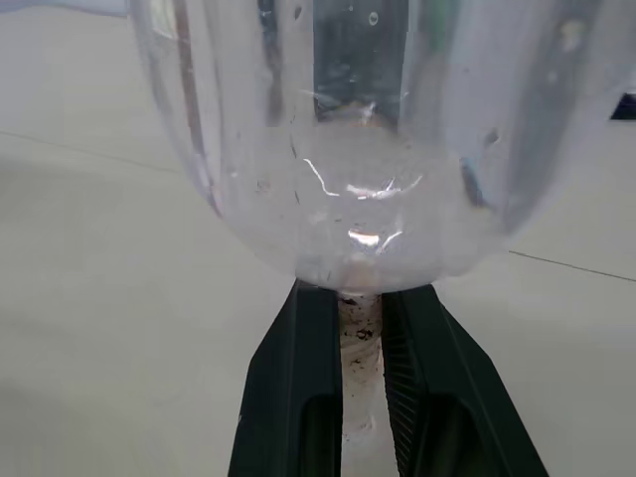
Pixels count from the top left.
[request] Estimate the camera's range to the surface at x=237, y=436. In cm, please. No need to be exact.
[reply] The camera is 6 centimeters from the surface at x=237, y=436.
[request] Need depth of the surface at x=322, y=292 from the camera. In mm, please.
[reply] Approximately 71 millimeters.
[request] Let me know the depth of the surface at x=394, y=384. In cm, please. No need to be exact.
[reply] The camera is 7 centimeters from the surface at x=394, y=384.
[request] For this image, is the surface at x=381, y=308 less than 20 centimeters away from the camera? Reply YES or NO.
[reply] YES
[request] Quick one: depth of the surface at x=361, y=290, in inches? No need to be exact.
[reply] That's 3 inches.
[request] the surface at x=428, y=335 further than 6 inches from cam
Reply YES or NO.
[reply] NO
